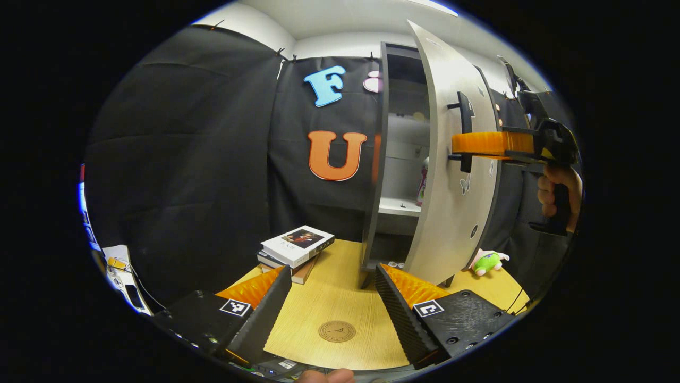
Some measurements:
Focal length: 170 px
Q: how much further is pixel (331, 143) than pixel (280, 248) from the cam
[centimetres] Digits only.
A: 32.0
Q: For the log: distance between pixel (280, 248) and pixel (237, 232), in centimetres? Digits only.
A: 41.2
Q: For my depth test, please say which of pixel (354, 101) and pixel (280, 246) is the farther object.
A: pixel (354, 101)
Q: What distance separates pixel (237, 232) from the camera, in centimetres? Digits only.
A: 74.9
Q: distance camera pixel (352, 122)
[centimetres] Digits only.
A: 80.3
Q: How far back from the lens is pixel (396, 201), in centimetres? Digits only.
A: 51.6
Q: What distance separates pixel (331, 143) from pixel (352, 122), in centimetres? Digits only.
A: 17.1
